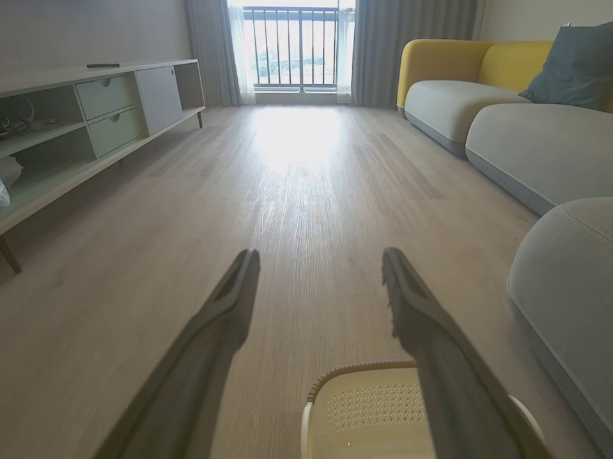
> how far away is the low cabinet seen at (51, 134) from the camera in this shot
That's 3.5 ft.
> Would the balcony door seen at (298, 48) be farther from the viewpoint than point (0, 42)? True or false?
true
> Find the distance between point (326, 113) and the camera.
Depth: 9.9 ft.
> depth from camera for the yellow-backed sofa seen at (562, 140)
3.2 ft or so.
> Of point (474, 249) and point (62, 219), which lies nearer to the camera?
Point (474, 249) is nearer the lens.
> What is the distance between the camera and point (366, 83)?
Roughly 11.0 ft from the viewpoint.
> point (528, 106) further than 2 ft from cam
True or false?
true
